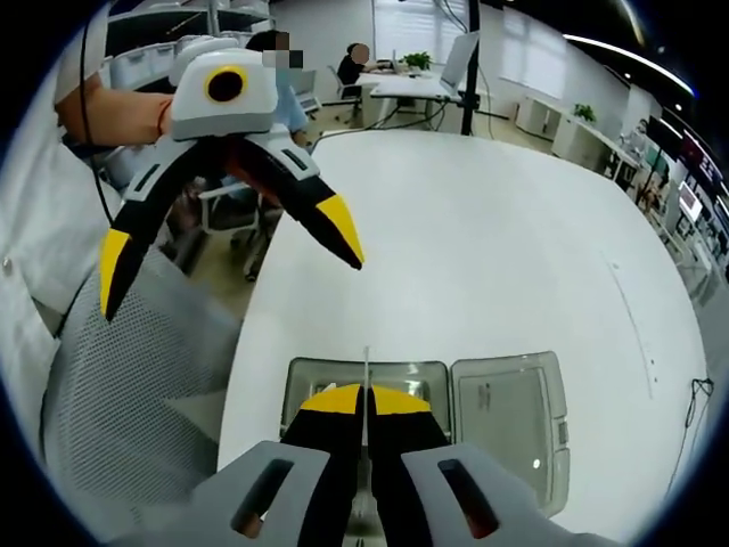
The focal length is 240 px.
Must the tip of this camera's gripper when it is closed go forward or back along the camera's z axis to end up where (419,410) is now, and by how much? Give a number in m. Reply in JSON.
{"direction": "back", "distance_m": 0.044}

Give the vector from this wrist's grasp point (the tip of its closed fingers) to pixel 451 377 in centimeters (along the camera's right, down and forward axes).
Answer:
(6.0, 1.1, 3.4)

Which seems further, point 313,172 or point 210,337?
point 210,337

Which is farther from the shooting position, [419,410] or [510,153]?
[510,153]

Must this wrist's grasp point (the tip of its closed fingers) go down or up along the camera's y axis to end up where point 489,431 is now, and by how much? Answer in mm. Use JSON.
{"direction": "down", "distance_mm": 56}

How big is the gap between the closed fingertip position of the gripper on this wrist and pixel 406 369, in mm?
49

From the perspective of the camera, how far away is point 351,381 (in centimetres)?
16.9

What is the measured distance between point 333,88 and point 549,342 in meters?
4.750

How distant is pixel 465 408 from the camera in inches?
6.02

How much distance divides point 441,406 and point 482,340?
9.1 centimetres

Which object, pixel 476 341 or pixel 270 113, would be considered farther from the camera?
pixel 476 341

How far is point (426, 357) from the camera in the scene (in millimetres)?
210

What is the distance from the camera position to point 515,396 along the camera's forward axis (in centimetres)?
15.6

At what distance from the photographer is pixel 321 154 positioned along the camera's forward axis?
0.483 m

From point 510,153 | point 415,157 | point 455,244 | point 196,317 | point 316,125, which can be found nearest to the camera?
point 196,317

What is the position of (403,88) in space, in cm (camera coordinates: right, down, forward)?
(12.2, -60.0, 57.6)

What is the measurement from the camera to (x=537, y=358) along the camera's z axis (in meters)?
0.168

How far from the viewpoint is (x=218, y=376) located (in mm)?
204

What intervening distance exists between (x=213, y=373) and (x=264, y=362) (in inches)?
2.43

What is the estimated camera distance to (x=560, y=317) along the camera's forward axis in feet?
0.725

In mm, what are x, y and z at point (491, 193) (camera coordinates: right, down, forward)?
(229, -156, 375)

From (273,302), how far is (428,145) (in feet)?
1.628

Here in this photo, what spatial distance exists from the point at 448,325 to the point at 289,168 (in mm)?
199

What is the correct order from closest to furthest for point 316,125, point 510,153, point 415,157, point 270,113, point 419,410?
1. point 419,410
2. point 270,113
3. point 415,157
4. point 510,153
5. point 316,125

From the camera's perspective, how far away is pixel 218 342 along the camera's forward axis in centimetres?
21.2

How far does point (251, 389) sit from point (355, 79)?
3.360 metres

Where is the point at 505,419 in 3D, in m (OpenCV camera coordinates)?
(0.112, 0.113, 0.145)
